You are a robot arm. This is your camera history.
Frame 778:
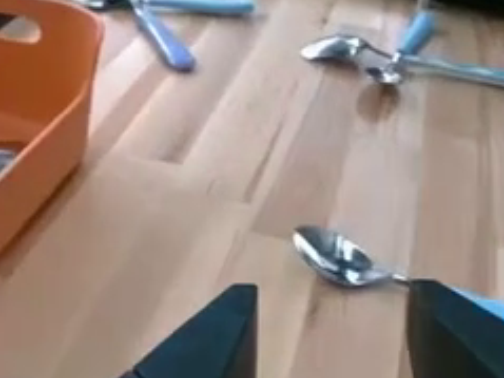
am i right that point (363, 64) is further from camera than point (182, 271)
yes
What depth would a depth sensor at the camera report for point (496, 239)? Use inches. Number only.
14.1
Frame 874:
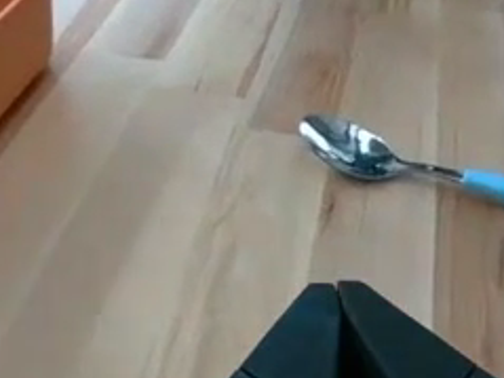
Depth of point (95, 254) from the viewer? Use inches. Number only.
9.7
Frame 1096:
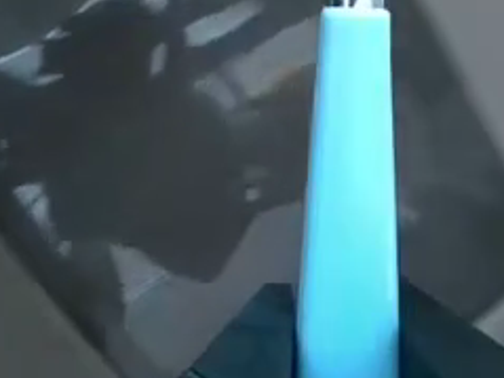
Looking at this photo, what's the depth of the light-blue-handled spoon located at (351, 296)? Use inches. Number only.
3.4
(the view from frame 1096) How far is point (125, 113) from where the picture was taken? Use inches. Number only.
6.5
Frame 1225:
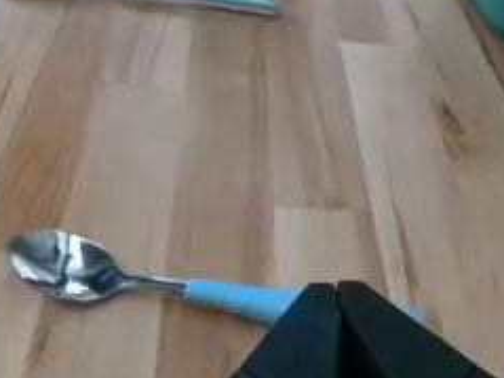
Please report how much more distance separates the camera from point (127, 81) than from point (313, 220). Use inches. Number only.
2.7
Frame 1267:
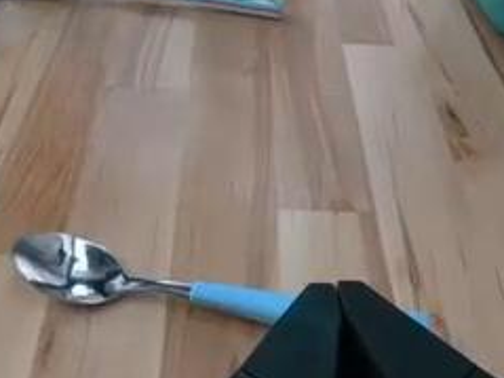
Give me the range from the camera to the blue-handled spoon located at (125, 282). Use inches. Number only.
10.3
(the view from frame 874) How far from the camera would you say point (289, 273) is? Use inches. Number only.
9.4
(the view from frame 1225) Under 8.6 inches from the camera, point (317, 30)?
no
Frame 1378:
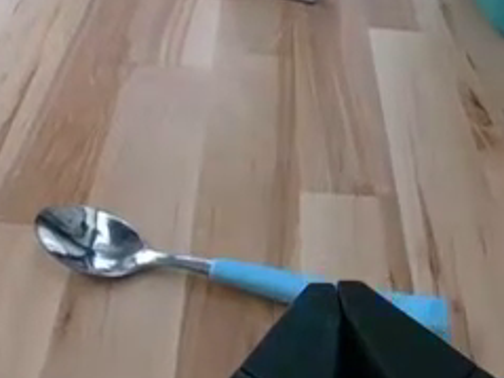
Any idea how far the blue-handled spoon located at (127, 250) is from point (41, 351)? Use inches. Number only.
1.9
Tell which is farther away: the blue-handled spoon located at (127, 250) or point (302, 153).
point (302, 153)
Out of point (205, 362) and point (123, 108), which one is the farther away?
point (123, 108)
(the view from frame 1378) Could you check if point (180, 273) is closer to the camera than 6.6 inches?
no
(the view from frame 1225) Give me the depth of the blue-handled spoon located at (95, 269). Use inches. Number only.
10.2
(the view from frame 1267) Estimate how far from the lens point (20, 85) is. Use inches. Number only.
14.1
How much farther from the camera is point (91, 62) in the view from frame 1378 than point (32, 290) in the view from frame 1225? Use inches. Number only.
4.0
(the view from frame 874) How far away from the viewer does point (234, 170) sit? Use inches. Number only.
11.0
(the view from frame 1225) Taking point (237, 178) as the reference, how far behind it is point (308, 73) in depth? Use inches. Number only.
2.7
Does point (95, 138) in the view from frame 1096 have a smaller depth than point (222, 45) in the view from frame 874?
yes
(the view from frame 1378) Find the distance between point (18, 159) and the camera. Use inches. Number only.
11.9
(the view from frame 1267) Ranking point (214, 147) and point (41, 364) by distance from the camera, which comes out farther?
point (214, 147)
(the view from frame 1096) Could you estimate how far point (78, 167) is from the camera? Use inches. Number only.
6.5
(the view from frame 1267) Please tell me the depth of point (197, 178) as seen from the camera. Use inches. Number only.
12.3
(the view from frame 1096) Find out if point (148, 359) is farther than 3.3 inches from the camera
yes
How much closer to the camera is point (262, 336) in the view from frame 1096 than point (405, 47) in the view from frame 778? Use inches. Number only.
17.8
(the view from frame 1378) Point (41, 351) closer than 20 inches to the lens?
yes
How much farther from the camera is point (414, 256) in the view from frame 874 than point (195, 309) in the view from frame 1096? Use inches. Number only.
2.5
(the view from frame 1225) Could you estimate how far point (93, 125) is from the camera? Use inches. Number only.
13.1
